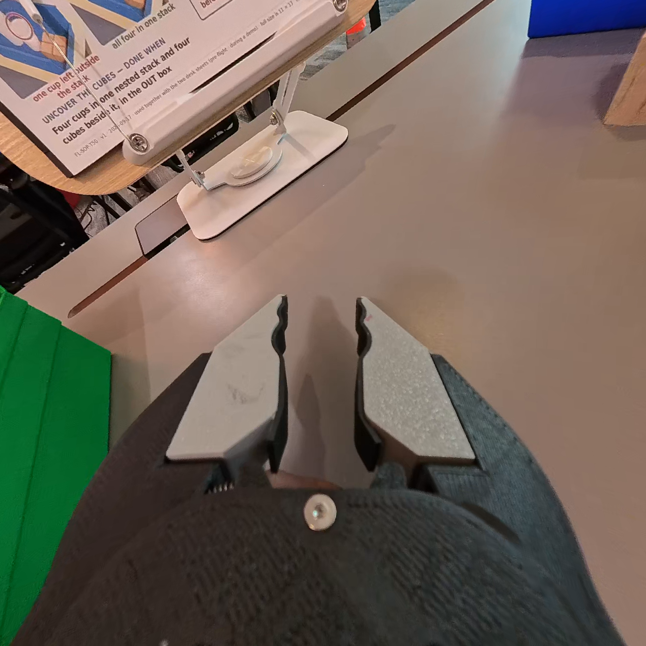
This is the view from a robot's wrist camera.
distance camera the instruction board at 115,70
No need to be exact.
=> about 189 millimeters
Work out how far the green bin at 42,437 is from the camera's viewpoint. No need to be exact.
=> about 169 millimeters
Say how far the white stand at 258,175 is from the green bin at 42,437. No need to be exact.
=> about 320 millimeters
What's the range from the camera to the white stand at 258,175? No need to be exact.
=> about 337 millimeters
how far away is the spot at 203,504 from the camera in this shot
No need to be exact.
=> about 51 millimeters
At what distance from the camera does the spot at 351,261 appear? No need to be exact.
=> about 227 millimeters
